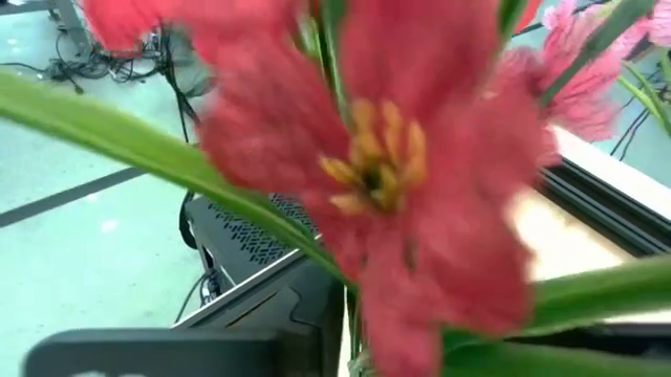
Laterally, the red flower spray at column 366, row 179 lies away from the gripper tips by 0.4cm left.
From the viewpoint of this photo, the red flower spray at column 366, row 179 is 7.1cm away.
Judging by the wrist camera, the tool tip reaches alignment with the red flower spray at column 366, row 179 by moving up.
